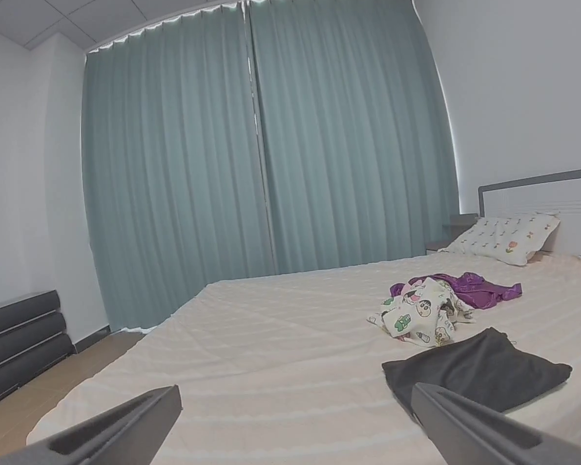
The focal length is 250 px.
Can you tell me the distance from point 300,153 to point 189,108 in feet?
3.33

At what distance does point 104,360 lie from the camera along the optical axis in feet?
4.64

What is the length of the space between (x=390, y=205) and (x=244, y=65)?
1.68 metres

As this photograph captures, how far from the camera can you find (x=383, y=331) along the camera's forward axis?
0.60 m

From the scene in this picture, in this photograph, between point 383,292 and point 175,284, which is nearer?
point 383,292

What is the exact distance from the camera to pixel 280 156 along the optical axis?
77.56 inches

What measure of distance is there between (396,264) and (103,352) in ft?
7.27

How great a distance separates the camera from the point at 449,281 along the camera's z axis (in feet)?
2.43

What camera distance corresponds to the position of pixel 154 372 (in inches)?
19.56

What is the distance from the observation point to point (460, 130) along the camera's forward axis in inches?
70.48

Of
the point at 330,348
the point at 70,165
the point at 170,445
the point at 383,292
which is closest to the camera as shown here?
the point at 170,445

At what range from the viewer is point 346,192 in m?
1.97

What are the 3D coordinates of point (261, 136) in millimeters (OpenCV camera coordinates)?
(-229, -769, 1973)

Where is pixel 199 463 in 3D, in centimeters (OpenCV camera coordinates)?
(-12.9, 31.3, 25.0)

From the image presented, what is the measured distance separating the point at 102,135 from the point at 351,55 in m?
2.31

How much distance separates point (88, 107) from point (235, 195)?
71.16 inches

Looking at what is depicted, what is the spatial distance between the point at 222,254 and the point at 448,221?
1936 millimetres

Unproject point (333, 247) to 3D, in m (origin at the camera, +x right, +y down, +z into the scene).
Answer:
(0.337, 0.118, 1.984)

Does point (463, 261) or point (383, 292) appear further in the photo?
point (463, 261)

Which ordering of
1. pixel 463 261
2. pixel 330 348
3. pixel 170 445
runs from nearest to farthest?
pixel 170 445 → pixel 330 348 → pixel 463 261

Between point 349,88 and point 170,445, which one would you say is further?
point 349,88

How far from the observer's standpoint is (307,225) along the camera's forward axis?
77.96 inches

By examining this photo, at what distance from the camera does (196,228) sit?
1.98 meters
